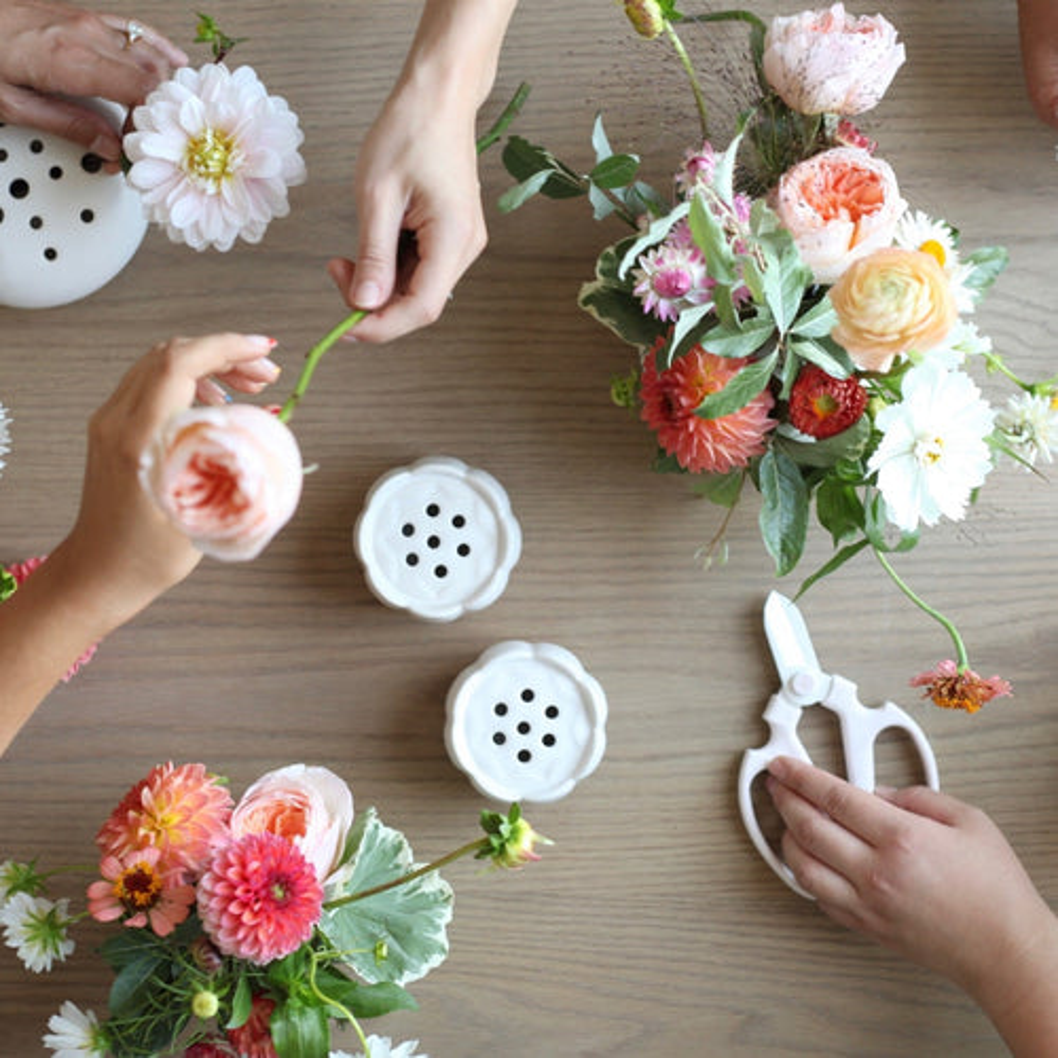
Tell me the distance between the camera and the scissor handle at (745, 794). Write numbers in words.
Ninety-nine centimetres
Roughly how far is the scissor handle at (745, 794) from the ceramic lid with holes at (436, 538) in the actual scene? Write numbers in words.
Twenty-three centimetres
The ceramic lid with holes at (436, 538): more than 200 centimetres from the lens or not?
Nope
